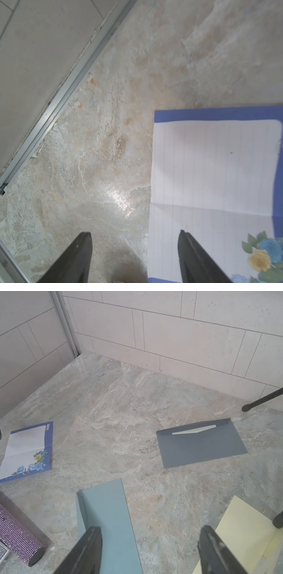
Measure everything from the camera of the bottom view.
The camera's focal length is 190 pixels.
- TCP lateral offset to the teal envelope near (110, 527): Left by 8.4 centimetres.
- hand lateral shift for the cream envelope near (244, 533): Right by 19.3 centimetres.
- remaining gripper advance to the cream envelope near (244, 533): 18.8 centimetres.
